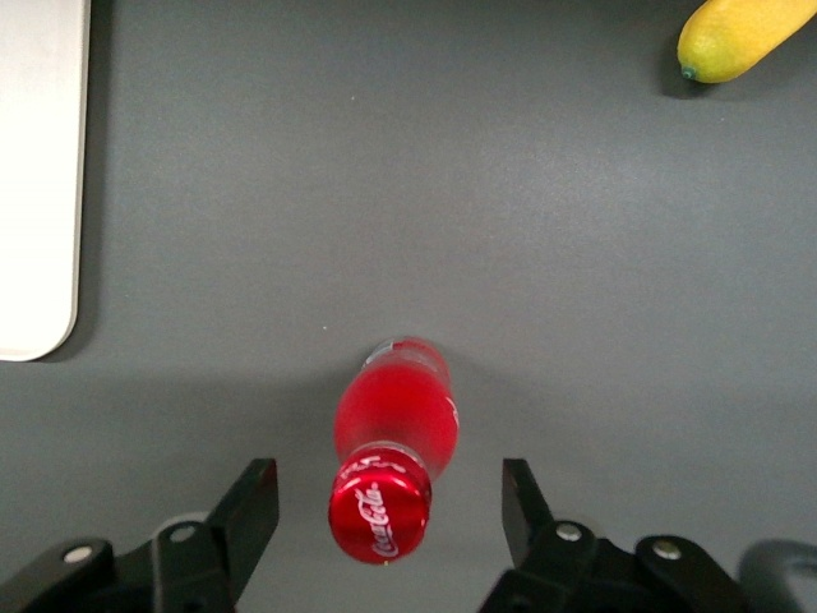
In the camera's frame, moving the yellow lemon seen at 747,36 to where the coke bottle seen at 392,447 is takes 7.2 inches to the left, 7.1 inches down and 5.2 inches back.
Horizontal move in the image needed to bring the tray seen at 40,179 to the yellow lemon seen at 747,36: right.
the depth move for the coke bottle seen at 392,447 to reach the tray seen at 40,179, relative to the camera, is farther
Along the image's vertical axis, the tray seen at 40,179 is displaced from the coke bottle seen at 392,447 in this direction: up.
